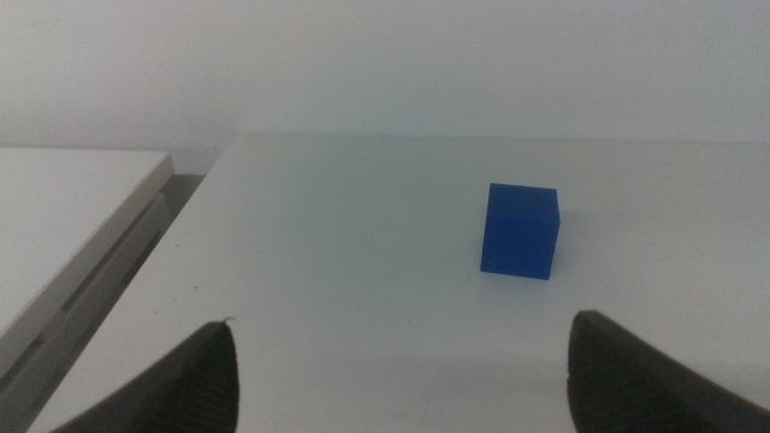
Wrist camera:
Q1. What gripper opening do I need for the blue cube located at [522, 206]?
A1. 5.0cm wide.

